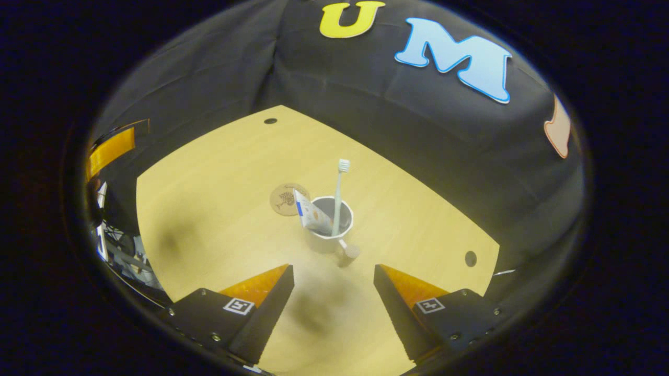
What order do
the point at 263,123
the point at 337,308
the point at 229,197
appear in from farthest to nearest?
the point at 263,123 → the point at 229,197 → the point at 337,308

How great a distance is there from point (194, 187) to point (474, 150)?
798mm

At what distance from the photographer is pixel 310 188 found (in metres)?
0.404

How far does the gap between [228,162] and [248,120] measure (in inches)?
11.49

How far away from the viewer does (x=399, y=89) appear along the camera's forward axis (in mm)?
379

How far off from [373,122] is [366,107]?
2.64 inches

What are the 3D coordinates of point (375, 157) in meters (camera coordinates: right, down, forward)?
(0.126, -0.128, 0.515)

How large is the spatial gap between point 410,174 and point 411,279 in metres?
0.441

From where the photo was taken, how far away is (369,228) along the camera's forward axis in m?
0.357

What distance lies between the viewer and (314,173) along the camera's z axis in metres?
0.434

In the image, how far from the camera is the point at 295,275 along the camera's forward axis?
0.898 feet

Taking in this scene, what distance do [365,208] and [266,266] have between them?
0.262 m

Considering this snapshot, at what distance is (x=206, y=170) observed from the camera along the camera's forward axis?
1.285 ft

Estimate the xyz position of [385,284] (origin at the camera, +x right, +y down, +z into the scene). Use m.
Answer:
(0.043, 0.090, 0.121)

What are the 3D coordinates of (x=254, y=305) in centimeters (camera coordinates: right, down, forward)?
(-4.7, 7.4, 6.7)

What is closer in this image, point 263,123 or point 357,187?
point 357,187

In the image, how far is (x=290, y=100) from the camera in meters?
0.688

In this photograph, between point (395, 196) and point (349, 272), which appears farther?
point (395, 196)

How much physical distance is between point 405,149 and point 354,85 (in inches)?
12.00

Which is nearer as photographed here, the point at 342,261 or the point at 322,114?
the point at 342,261

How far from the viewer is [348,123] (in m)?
0.577

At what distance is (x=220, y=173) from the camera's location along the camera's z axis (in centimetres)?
39.3

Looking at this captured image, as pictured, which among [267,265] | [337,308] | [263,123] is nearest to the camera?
[337,308]
